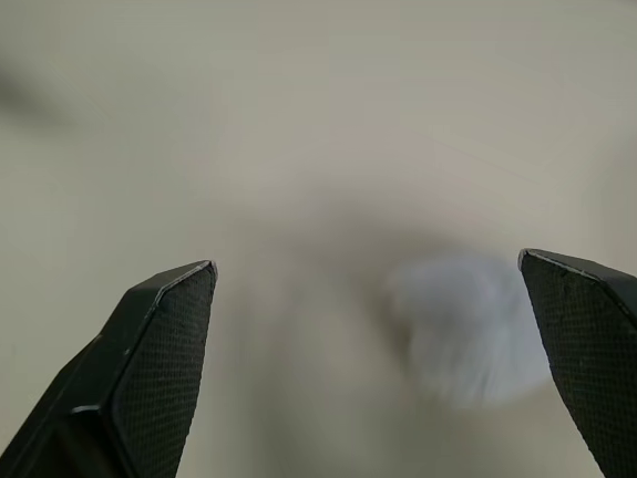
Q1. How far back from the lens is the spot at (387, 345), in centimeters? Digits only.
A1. 14.8

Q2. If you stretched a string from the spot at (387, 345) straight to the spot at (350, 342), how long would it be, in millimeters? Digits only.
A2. 13

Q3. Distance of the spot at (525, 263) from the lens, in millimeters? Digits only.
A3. 98

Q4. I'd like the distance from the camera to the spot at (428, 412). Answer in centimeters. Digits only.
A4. 13.0

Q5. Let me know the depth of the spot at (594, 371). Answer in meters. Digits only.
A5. 0.072

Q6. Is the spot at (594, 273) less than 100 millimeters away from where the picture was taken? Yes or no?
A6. Yes.

